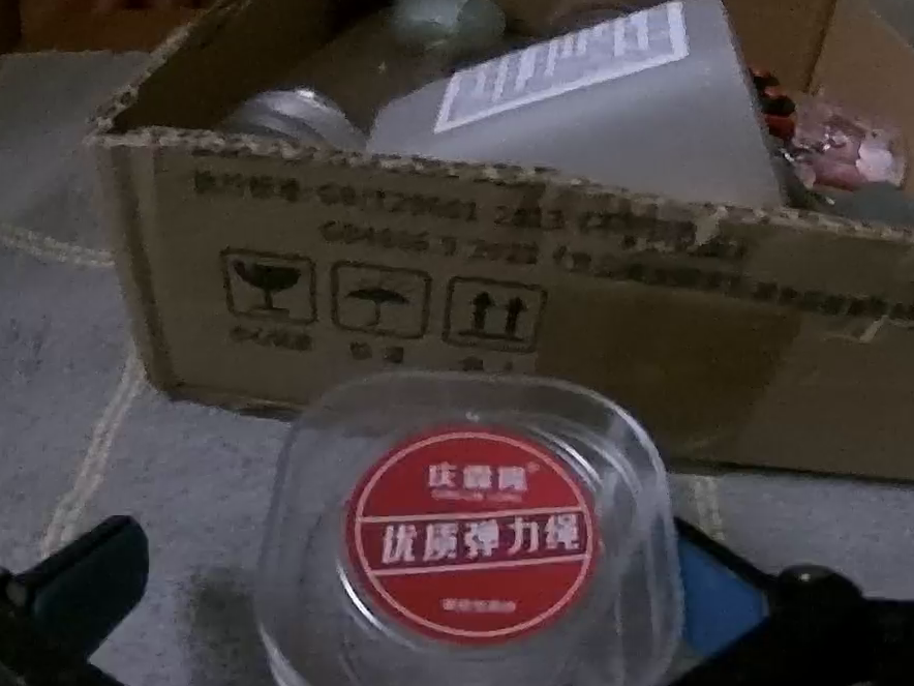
> Is the red round label narrow enough to fit in a gripper that opens to 7.7 centimeters? True or false?
true
> Taking the red round label as the reference point, is the cardboard box at (x=775, y=339) to the right or to the left in the picture?
right
> Image-space vertical direction needed to move the cardboard box at (x=775, y=339) onto the red round label: up or down?
down
